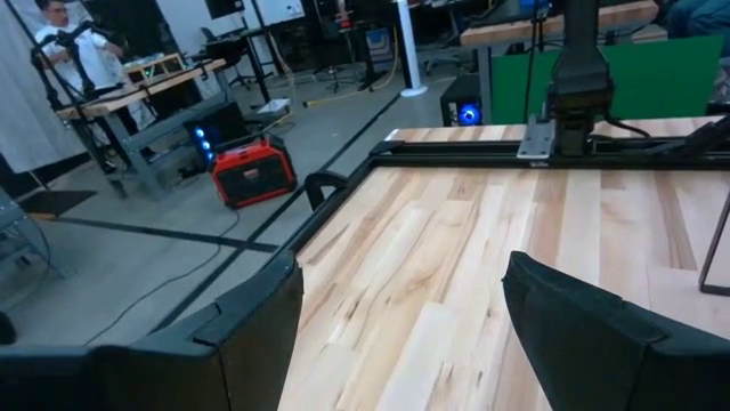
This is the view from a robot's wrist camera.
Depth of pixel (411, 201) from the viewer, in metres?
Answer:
About 0.64m.
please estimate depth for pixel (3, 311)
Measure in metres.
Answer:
I'd say 2.31m.
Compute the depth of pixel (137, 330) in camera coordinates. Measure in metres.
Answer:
1.87m.
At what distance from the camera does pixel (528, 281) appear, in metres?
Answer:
It's 0.09m away.
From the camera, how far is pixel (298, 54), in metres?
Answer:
The depth is 5.31m.
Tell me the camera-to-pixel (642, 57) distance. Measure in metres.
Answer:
Looks like 1.42m.
